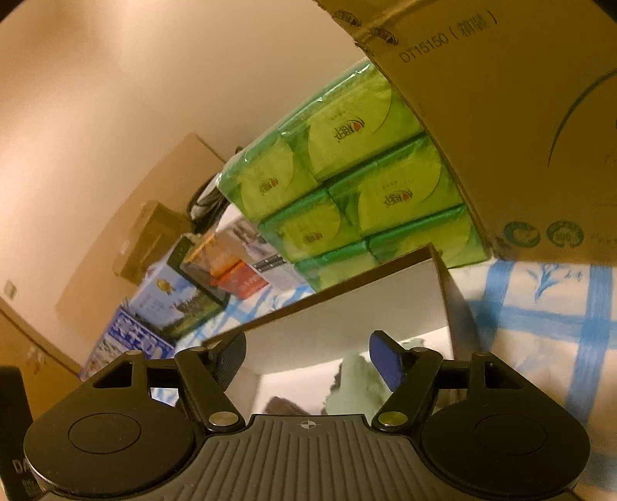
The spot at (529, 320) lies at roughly 0.207 meters from the camera.
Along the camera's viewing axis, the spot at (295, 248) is 0.404 meters out.
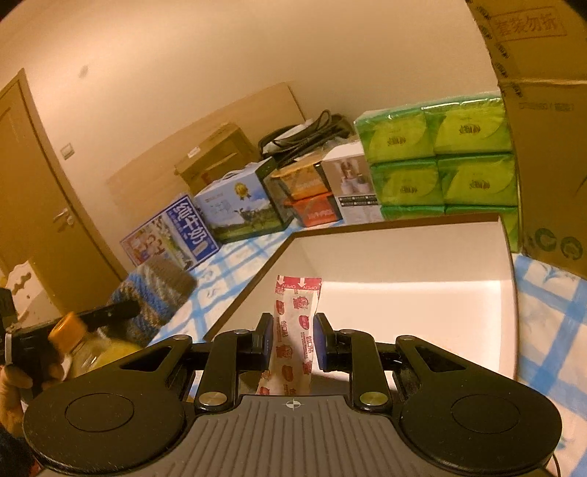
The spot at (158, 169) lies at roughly 1.437 meters from the camera.
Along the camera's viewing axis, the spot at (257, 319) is 0.406 meters out.
